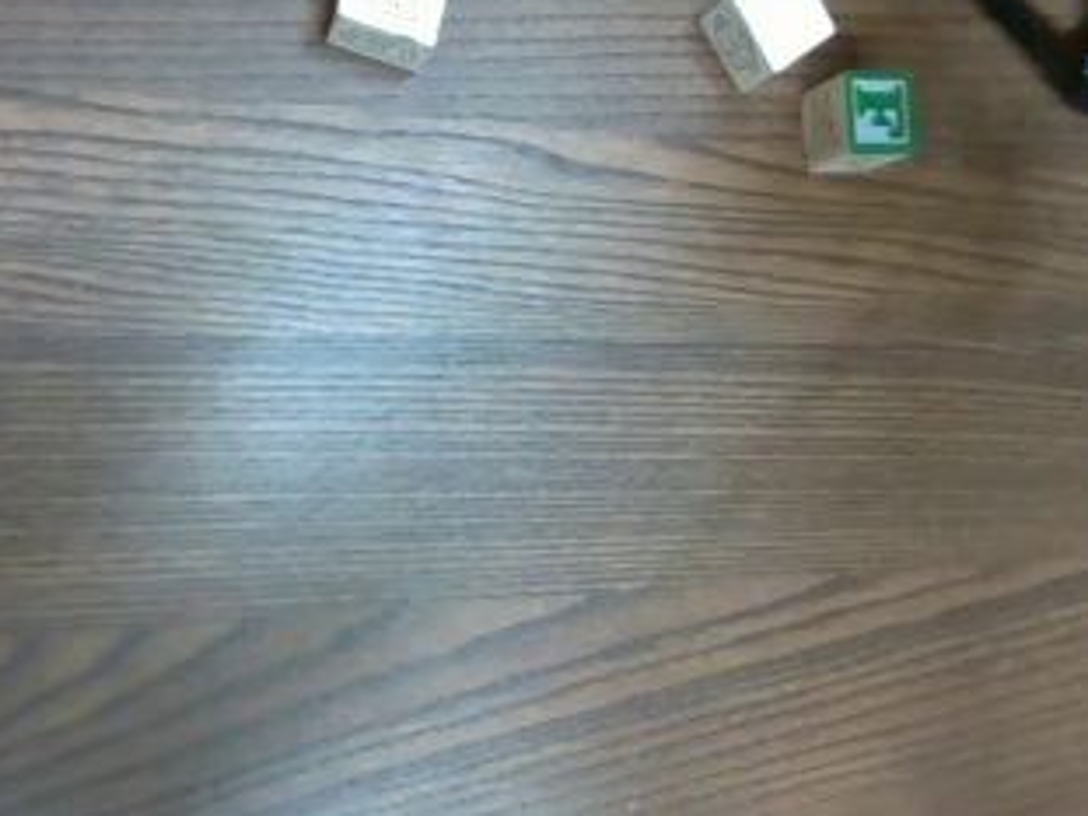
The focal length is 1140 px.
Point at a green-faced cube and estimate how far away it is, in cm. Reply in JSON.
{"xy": [862, 110], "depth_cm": 40.2}
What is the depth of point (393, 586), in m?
0.387
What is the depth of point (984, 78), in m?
0.456
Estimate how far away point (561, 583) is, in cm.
40.9
